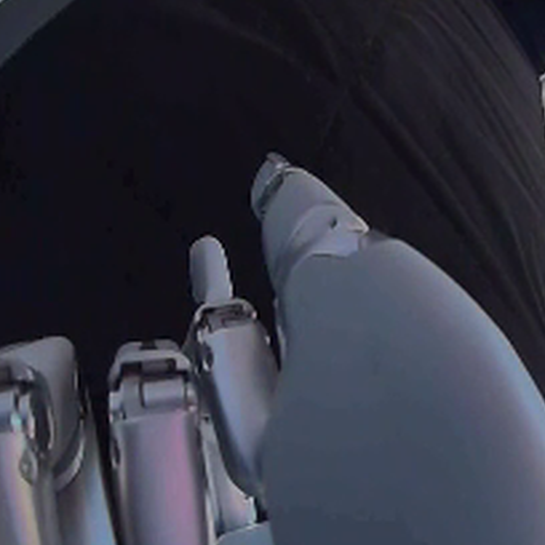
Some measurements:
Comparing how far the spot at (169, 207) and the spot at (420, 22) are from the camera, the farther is the spot at (420, 22).
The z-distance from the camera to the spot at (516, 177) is 139 centimeters.
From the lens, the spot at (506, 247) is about 115 centimeters away.
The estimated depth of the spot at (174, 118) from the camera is 66 centimeters.
